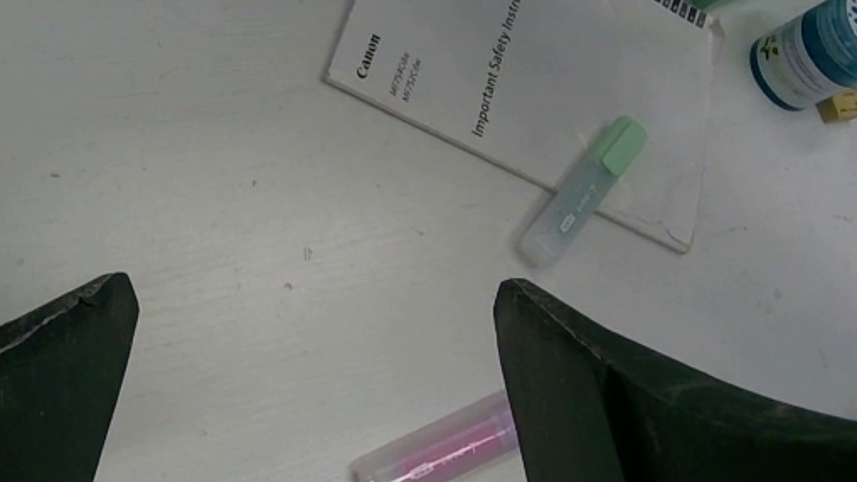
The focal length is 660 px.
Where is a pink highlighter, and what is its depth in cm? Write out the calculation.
Position in the image: (477, 433)
Opposite edges: (424, 428), (449, 480)
Size in the image = √((449 - 424)² + (480 - 428)²) = 58 px
True size ≈ 2.6 cm
Depth = focal length · true size / size in the image = 660 · 2.6 / 58 = 29.6 cm
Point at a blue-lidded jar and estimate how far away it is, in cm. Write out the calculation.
Position in the image: (825, 51)
Opposite edges: (807, 12), (845, 88)
Size in the image = √((845 - 807)² + (88 - 12)²) = 85 px
True size ≈ 5.9 cm
Depth = focal length · true size / size in the image = 660 · 5.9 / 85 = 45.8 cm
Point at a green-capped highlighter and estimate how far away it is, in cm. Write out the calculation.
Position in the image: (623, 139)
Opposite edges: (567, 179), (600, 205)
Size in the image = √((600 - 567)² + (205 - 179)²) = 42 px
True size ≈ 2.5 cm
Depth = focal length · true size / size in the image = 660 · 2.5 / 42 = 39.3 cm
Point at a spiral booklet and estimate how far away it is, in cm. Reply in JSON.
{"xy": [500, 32], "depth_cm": 41.2}
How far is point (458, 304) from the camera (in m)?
0.358
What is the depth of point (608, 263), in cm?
40.0
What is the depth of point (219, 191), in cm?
33.1
